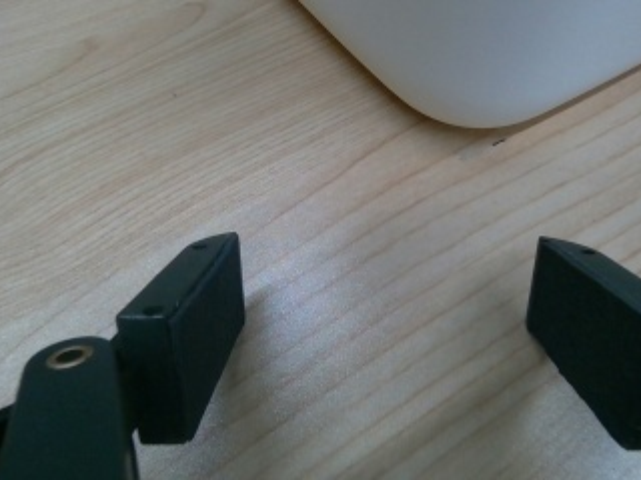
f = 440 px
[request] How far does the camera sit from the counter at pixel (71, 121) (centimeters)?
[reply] roughly 14.0 cm
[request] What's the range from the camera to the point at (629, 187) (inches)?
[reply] roughly 4.8 in
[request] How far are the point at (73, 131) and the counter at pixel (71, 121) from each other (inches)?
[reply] roughly 0.2 in
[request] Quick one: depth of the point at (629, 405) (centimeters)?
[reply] roughly 6.0 cm
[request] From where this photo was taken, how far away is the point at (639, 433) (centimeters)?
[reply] roughly 5.9 cm
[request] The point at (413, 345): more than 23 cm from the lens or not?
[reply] no
